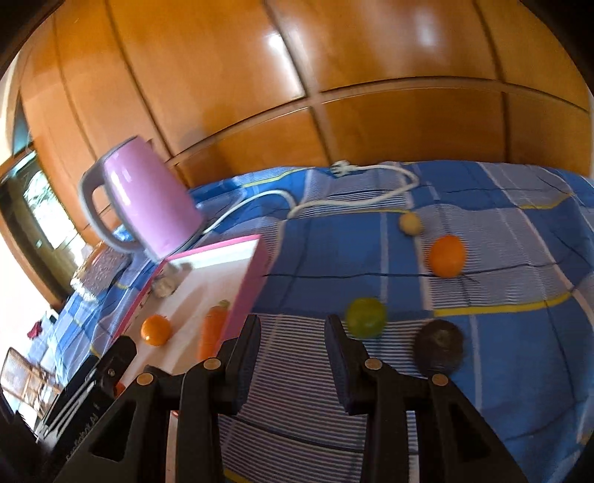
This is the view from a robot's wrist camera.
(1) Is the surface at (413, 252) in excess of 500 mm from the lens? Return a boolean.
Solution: false
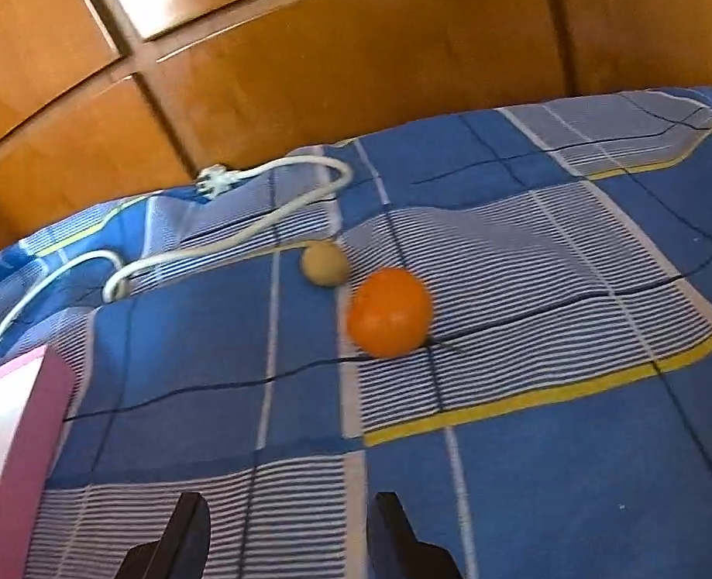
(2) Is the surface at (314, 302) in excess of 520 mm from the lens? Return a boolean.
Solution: false
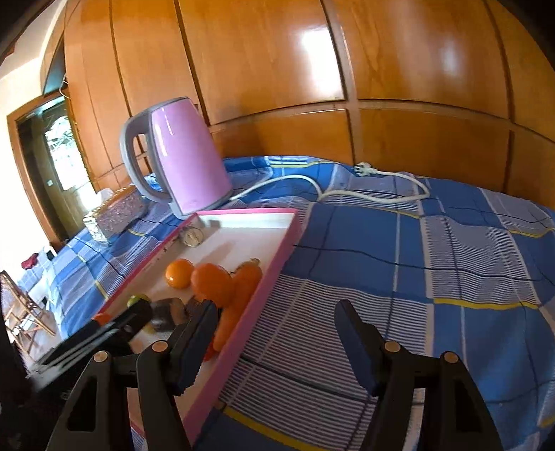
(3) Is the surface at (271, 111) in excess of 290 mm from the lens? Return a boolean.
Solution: true
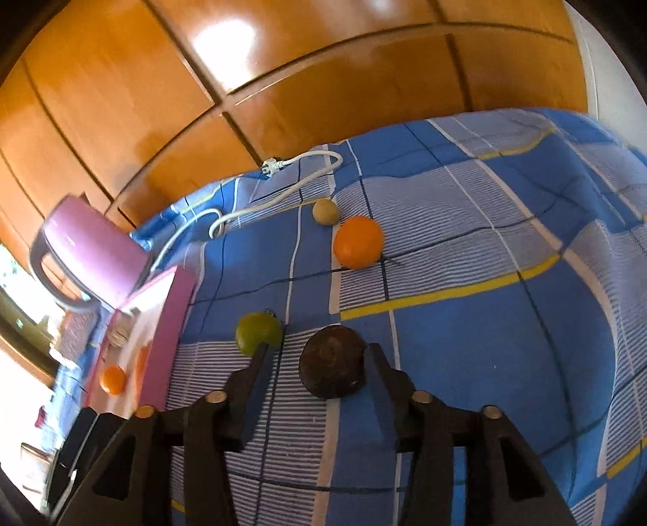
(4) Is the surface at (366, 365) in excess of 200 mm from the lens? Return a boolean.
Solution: false
